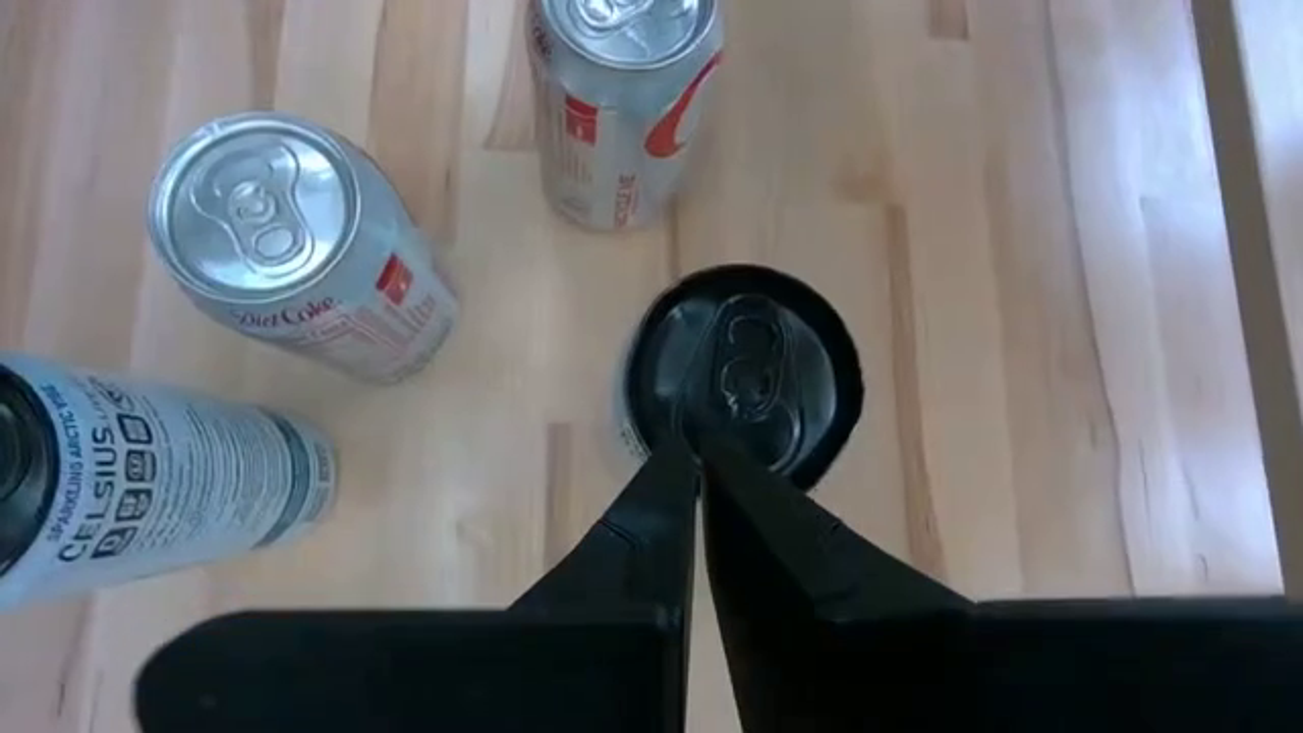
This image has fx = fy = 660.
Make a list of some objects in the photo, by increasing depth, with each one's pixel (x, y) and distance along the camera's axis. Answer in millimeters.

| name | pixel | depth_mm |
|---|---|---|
| white Celsius can | [104, 479] | 141 |
| black top can | [756, 357] | 148 |
| silver Diet Coke can | [277, 227] | 176 |
| silver Diet Coke can | [621, 86] | 201 |

